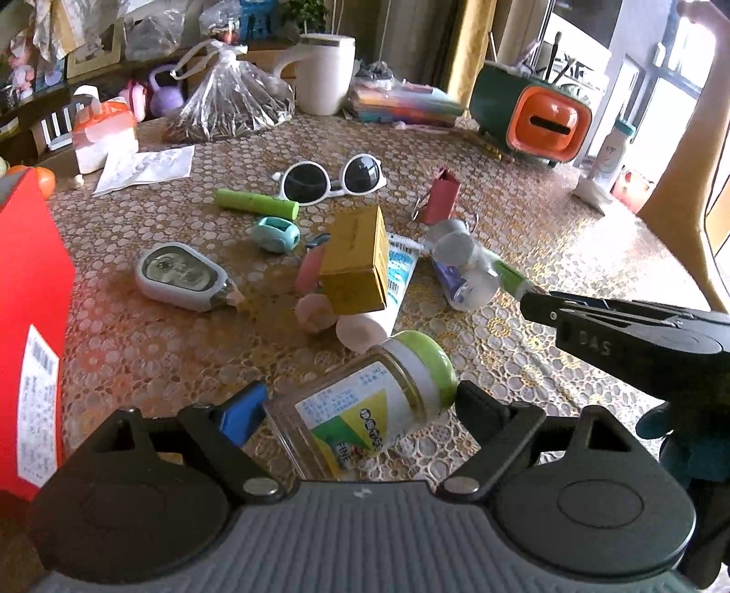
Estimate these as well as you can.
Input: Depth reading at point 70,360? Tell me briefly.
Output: Maybe 17.1 cm.
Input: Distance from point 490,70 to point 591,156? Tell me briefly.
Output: That's roughly 222.2 cm.
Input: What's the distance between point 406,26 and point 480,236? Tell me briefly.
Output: Just about 146.6 cm.
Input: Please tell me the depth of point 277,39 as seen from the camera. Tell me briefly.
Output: The camera is 127.2 cm from point 277,39.
